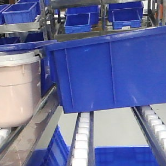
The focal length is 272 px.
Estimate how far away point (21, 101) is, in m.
0.558
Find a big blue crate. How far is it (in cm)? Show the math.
Pixel: (146, 63)
Edges: (138, 30), (146, 105)
Apparent size = √((146 − 138)² + (105 − 30)²) = 75 px
Physical size ≈ 16.7 cm
Distance = focal length × physical size ÷ apparent size = 272 × 16.7 ÷ 75 = 60.6 cm
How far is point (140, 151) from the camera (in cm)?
117.4
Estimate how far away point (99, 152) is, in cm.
119.5
